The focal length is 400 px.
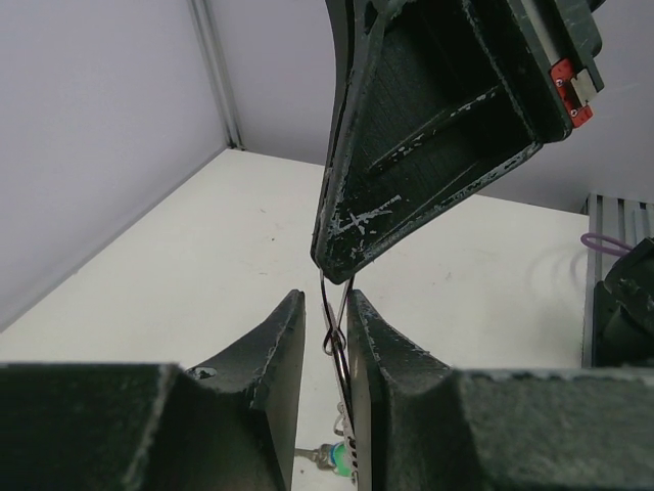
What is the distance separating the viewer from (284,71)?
0.765 metres

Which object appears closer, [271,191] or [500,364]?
[500,364]

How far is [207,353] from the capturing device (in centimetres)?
49.5

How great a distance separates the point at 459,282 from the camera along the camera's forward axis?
0.541m

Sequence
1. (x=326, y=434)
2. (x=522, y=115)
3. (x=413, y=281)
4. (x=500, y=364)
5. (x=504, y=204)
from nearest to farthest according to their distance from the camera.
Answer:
(x=522, y=115) < (x=326, y=434) < (x=500, y=364) < (x=413, y=281) < (x=504, y=204)

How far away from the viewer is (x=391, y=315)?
513mm

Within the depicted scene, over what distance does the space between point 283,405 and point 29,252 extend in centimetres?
68.0

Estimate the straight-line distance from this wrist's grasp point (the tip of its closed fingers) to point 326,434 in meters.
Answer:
0.313

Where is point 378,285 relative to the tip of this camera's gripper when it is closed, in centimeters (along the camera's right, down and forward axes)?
(7.0, 3.2, 40.1)

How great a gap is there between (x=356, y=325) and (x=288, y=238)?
1.766 feet

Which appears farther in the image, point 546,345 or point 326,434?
point 546,345

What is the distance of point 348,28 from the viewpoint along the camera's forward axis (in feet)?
0.441

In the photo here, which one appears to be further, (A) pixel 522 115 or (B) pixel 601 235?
(B) pixel 601 235

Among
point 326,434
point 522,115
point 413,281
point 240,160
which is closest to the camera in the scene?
point 522,115

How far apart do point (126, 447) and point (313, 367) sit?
455 millimetres

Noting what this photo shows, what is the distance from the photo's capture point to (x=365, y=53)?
4.73 inches

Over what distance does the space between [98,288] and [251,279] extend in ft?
0.766

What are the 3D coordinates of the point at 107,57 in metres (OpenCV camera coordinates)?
(-0.346, -0.302, 0.624)

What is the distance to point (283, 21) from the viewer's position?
70.3 centimetres

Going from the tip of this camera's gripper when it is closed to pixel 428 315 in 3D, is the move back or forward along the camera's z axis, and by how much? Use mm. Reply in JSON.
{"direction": "forward", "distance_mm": 358}

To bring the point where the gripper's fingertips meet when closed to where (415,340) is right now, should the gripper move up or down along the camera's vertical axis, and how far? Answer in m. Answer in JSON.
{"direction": "down", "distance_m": 0.091}

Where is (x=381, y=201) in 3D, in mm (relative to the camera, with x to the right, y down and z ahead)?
(18, -16, 134)

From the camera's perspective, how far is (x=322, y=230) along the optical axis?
133 millimetres

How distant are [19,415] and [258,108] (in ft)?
2.904

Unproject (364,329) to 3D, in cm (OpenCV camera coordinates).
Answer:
(0.9, 2.0, 10.2)

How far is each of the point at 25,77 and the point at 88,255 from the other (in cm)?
27.3

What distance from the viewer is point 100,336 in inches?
20.83
